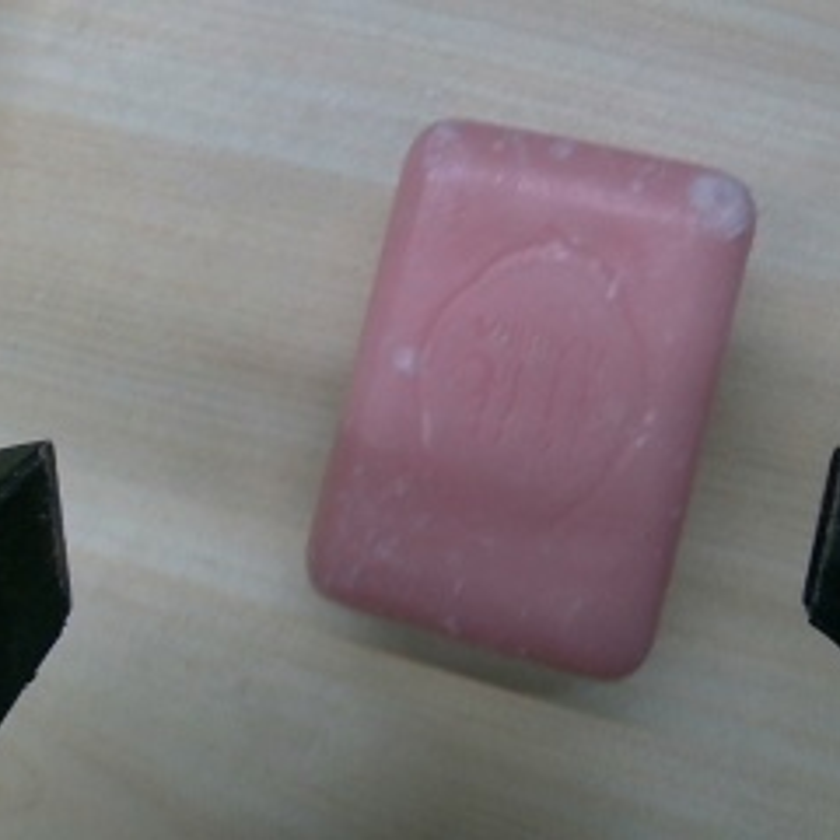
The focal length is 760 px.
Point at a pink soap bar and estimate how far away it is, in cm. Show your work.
Position in the image: (509, 488)
Edge pixels: (469, 641), (592, 149)
Span in pixels = sqrt((592 - 469)^2 + (641 - 149)^2) = 507 px
Actual span ≈ 7.3 cm
Distance from the camera = focal length * actual span / span in pixels = 760 * 7.3 / 507 = 10.9 cm
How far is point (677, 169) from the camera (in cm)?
10.8
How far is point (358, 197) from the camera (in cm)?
14.2
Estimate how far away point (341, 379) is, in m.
0.142
